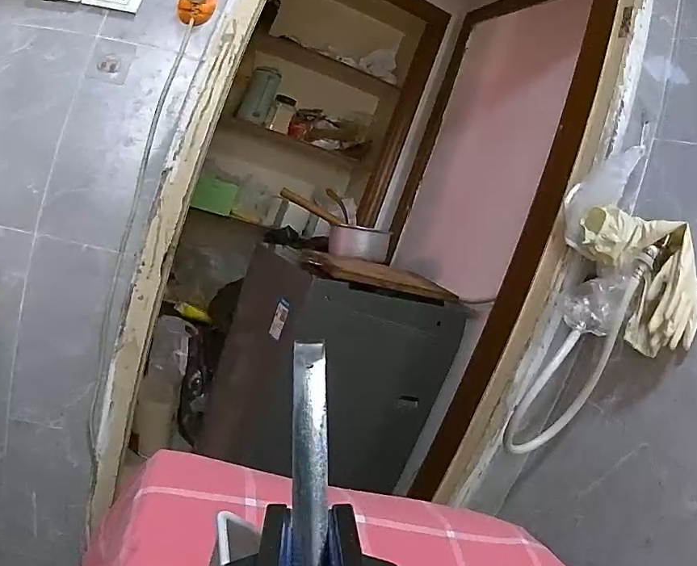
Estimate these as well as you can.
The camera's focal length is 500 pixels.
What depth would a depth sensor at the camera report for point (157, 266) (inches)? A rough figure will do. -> Approximately 27 in.
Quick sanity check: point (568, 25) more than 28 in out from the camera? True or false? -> True.
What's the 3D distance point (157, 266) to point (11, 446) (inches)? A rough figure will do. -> Approximately 15 in.
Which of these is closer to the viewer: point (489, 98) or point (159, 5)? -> Point (159, 5).
